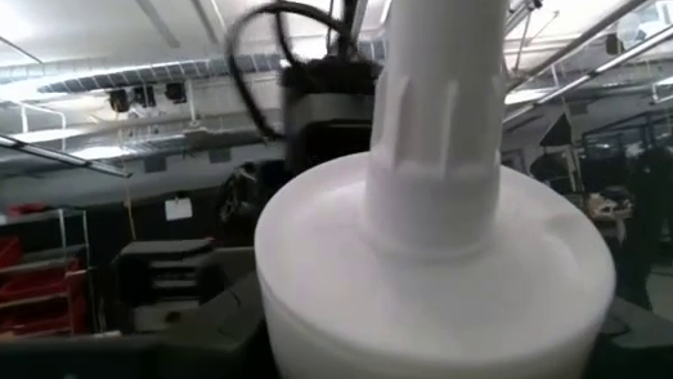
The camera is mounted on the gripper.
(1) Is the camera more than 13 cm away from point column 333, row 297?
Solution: no
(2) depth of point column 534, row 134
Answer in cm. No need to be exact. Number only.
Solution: 504
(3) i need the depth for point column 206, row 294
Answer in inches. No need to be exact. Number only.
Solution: 6
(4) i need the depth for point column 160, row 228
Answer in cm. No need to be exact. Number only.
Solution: 469
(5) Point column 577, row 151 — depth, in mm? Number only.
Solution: 4746
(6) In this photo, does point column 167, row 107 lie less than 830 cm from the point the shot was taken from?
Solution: yes
